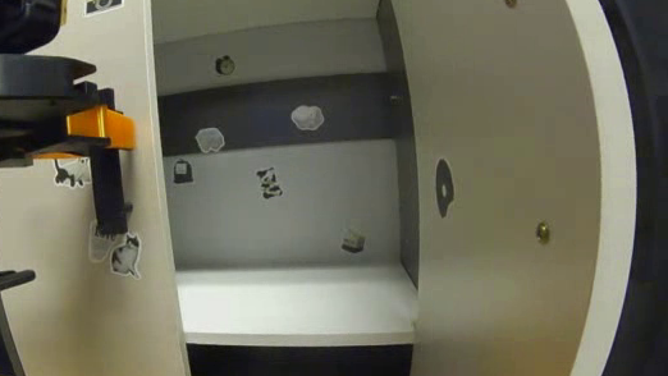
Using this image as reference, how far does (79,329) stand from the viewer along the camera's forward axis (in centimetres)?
38.3

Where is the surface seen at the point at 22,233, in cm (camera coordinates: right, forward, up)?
(-36.0, 37.6, -5.1)

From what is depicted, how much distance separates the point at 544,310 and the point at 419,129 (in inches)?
9.18

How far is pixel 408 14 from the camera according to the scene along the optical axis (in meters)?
0.309

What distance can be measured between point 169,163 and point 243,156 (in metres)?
0.133

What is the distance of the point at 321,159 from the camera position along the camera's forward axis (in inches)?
25.78

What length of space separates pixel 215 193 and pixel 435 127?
18.20 inches

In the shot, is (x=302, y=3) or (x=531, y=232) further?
(x=302, y=3)

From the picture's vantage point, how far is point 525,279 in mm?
160

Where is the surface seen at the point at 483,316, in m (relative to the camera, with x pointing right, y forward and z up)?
(0.087, 0.209, -0.076)

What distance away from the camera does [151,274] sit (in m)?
0.370

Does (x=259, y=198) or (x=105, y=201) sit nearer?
(x=105, y=201)

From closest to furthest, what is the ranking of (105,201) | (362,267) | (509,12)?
(509,12), (105,201), (362,267)

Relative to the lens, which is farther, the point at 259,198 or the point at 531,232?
the point at 259,198

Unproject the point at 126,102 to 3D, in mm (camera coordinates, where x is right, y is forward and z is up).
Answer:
(-195, 355, 100)

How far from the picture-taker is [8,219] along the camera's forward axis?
37.5 cm

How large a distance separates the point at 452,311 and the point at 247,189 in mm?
465

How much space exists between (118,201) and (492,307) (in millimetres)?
320

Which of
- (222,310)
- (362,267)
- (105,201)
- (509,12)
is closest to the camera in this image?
(509,12)

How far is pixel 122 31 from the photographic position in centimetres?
35.2

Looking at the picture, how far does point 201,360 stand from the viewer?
64.8 centimetres

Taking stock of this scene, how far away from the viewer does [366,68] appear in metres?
0.644

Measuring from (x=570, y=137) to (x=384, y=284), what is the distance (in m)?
0.451
